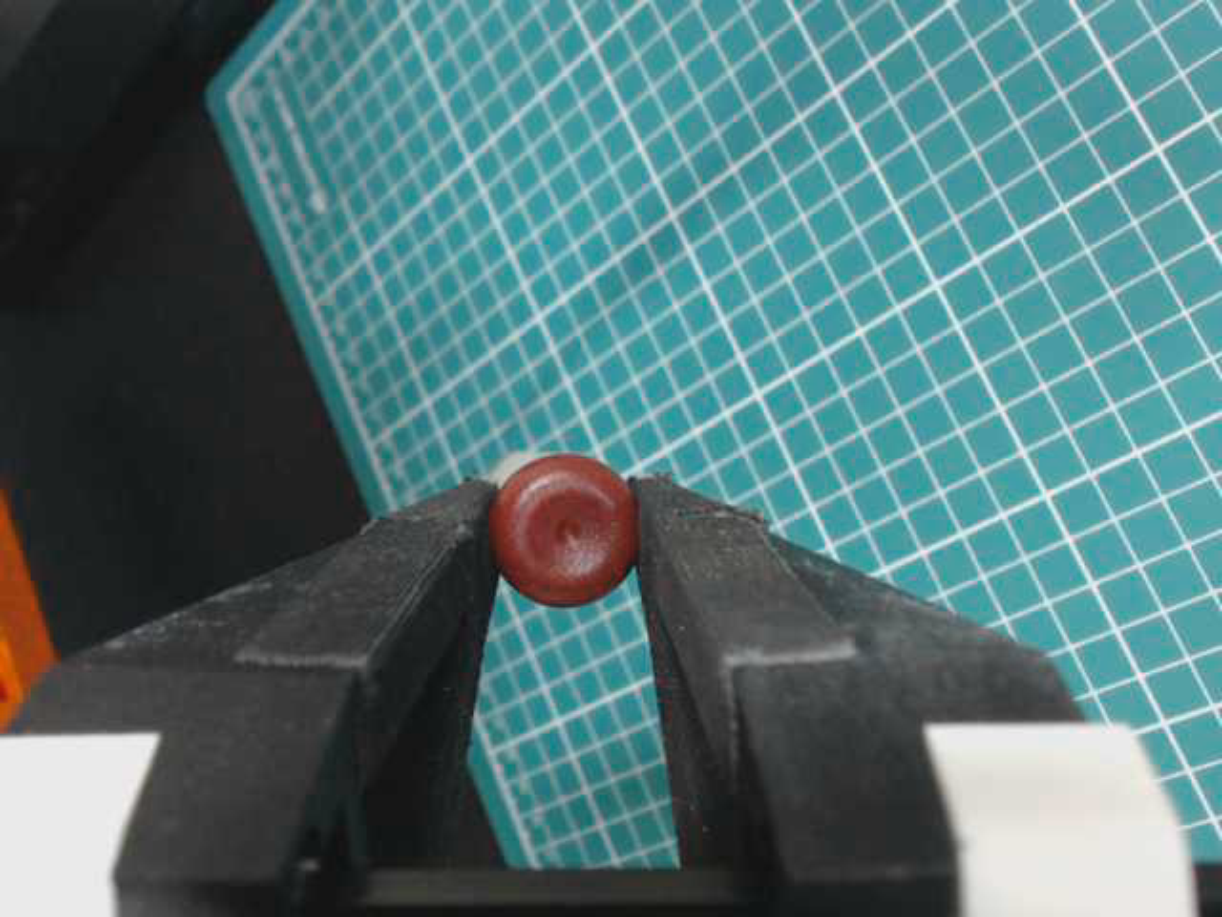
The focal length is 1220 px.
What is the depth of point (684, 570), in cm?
10.7
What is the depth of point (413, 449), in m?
0.37
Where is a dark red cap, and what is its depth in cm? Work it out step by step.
Position in the image: (564, 530)
Endpoints: (563, 453), (563, 606)
Apparent size = 606 - 453 = 153 px
Actual size: about 1.8 cm
Distance = focal length * actual size / apparent size = 1220 * 1.8 / 153 = 14.4 cm
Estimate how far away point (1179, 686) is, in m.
0.24
